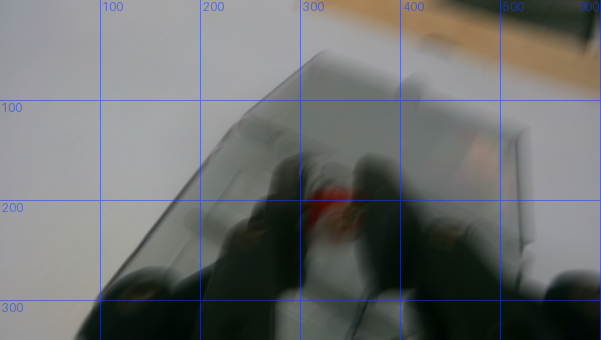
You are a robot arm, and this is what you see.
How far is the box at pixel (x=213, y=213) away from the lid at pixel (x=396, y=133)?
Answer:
Approximately 155mm.
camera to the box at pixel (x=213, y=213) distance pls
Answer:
Its depth is about 217mm.
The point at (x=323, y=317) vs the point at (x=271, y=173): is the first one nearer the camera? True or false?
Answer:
true
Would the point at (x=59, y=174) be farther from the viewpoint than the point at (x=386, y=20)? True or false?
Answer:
false
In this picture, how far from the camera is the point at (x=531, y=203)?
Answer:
Roughly 221mm.
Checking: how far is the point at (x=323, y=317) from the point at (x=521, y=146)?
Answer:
Looks like 202mm.
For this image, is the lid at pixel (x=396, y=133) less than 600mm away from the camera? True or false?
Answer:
true
